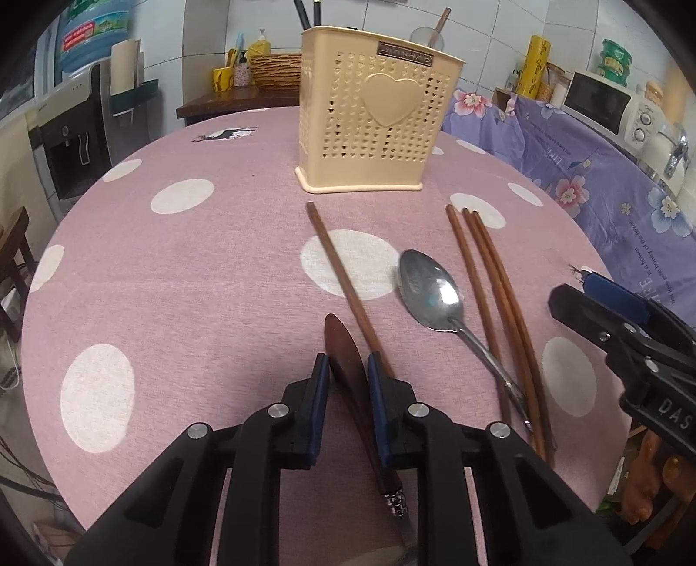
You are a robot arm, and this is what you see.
For the log: distance between the surface at (192, 362) and the surface at (298, 188) (mm)? No need to be exact.

I'd say 184mm.

For the log: distance between the surface at (368, 426) and the surface at (479, 365) (mm)? No need to be exact.

I'd say 78mm.

For the log: distance between the surface at (461, 133) and the surface at (470, 262) (mm)? No need to be exact.

I'd say 702mm.

How far away from the viewer does the surface at (461, 133) sit (mm)? No need to be exact.

About 660mm.

